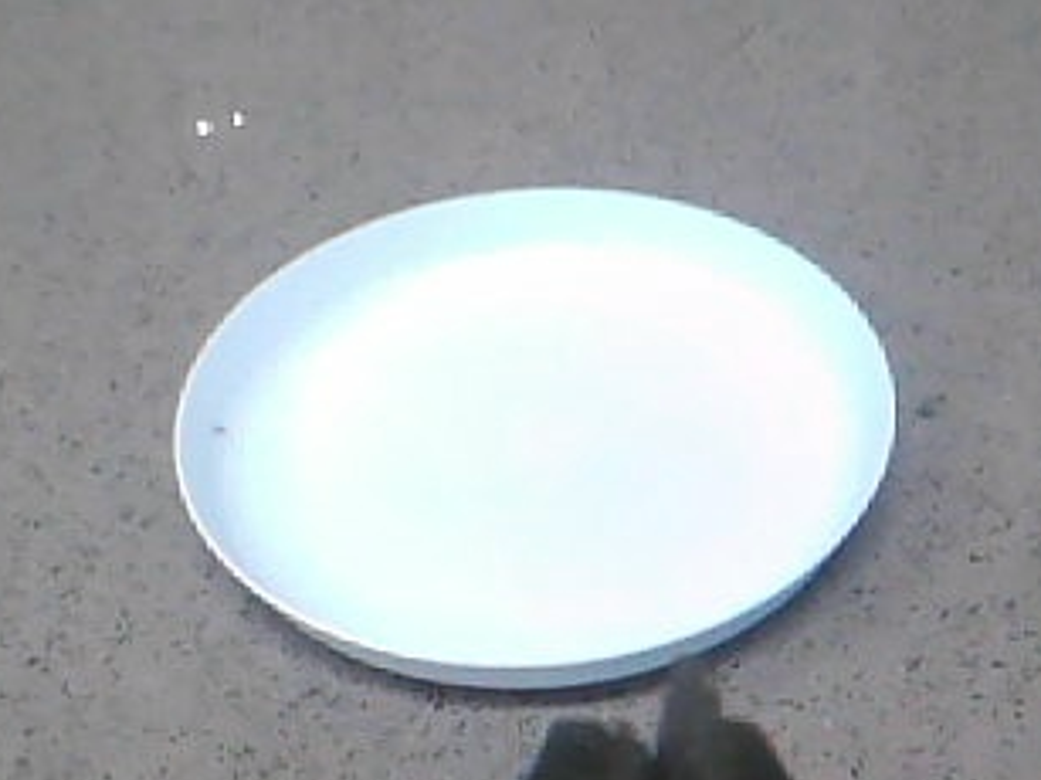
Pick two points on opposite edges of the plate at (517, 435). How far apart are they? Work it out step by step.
Actual size: about 18.1 cm
Opposite edges: (174, 439), (890, 439)
Size in pixels = 890 - 174 = 716 px
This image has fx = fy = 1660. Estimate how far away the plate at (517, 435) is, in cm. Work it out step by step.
Depth = focal length * actual size / size in pixels = 1660 * 18.1 / 716 = 42.0 cm
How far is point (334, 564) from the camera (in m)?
0.411
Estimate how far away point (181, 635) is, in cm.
39.9
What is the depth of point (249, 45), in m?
0.608
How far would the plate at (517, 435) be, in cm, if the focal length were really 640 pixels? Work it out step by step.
Depth = focal length * actual size / size in pixels = 640 * 18.1 / 716 = 16.2 cm
